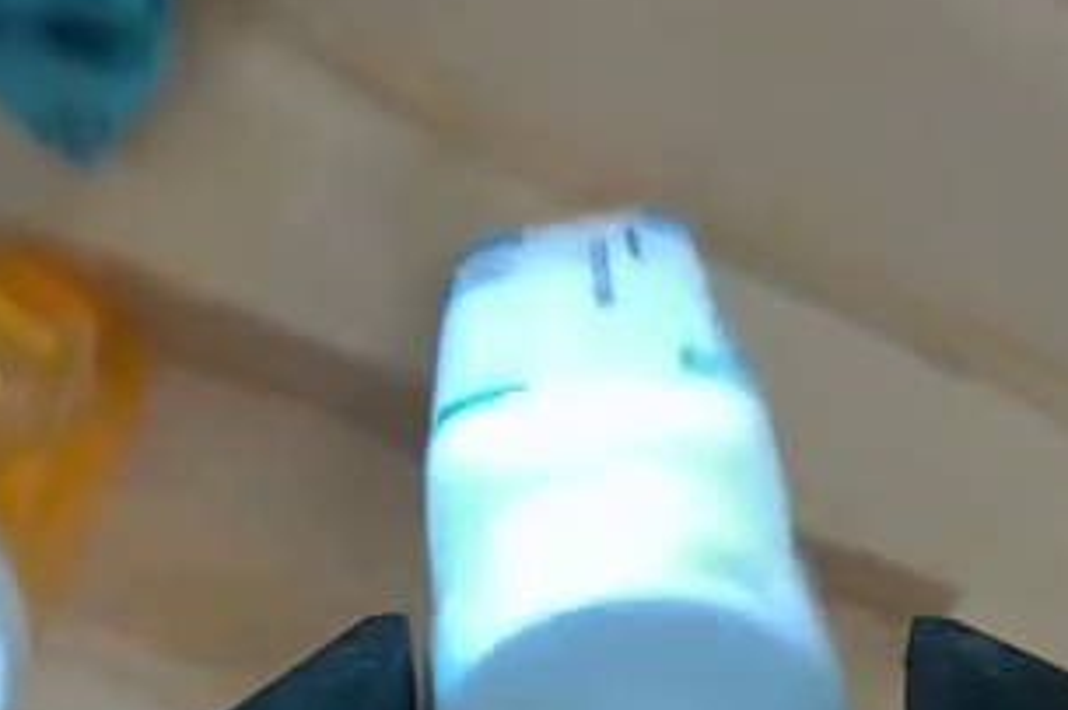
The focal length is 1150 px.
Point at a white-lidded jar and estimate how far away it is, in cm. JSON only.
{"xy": [639, 687], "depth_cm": 10.2}
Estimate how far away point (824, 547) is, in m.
0.197
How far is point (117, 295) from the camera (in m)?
0.168
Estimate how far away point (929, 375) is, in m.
0.181
